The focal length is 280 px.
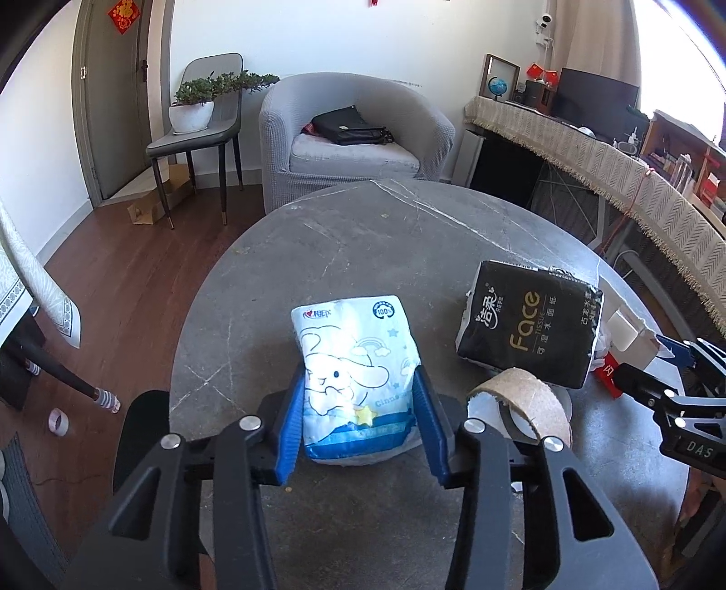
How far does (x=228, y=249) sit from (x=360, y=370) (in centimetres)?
14.6

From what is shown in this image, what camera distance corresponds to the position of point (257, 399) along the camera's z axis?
0.12 m

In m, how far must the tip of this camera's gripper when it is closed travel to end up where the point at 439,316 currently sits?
0.07

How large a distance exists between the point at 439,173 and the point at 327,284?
3.213ft

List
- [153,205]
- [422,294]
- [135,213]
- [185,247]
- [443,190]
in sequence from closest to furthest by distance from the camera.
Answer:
[422,294]
[443,190]
[185,247]
[135,213]
[153,205]

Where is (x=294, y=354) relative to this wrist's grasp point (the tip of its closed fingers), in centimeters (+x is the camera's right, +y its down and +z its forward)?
(-3.4, -0.7, 0.9)

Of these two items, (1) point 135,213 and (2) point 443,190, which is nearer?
(2) point 443,190

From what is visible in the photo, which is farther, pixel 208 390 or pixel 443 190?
pixel 443 190

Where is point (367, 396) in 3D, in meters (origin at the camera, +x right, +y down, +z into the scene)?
(0.003, 0.037, 0.104)

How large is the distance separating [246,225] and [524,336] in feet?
4.08

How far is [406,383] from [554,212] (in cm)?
167.5

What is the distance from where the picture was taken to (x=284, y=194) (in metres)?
0.94

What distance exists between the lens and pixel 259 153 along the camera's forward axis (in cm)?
134.2

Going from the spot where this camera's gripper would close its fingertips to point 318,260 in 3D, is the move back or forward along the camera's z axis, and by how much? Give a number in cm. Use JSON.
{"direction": "forward", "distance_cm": 6.5}

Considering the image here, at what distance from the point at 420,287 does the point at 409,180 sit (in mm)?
207

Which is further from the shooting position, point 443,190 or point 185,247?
point 185,247

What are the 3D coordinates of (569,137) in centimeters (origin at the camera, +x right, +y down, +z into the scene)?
(77.6, -60.7, 67.9)

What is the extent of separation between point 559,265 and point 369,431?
0.27 meters

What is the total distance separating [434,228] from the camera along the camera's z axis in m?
0.25

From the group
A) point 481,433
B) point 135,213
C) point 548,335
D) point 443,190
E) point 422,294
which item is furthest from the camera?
point 135,213

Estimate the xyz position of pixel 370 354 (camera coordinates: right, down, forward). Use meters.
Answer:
(0.004, 0.022, 0.116)

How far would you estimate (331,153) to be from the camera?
881 millimetres

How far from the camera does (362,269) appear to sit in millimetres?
194

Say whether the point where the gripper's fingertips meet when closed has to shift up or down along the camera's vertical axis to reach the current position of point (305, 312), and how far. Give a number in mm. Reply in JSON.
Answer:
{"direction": "up", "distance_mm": 29}

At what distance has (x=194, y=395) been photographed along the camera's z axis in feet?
0.37

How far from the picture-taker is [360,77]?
1068 millimetres

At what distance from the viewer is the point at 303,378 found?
0.341 feet
